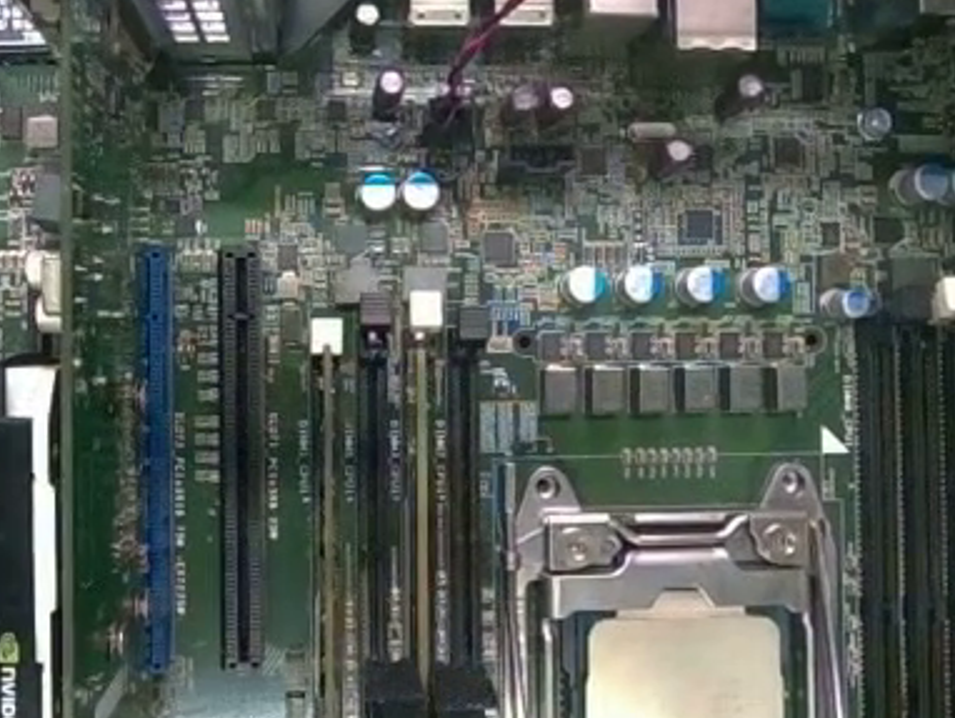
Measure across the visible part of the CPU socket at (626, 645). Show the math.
Real span ≈ 7.6 cm
Edges: (500, 647), (840, 643)
Span in pixels = √((840 - 500)² + (647 - 643)²) = 340 px
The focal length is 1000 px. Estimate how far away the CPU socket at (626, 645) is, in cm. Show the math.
Distance = focal length × real span / span in pixels = 1000 × 7.6 / 340 = 22.4 cm
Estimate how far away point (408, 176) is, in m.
0.214
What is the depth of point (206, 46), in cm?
21.1
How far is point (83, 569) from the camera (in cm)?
15.5
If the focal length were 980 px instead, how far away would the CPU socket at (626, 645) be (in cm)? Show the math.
Distance = focal length × real span / span in pixels = 980 × 7.6 / 340 = 21.9 cm
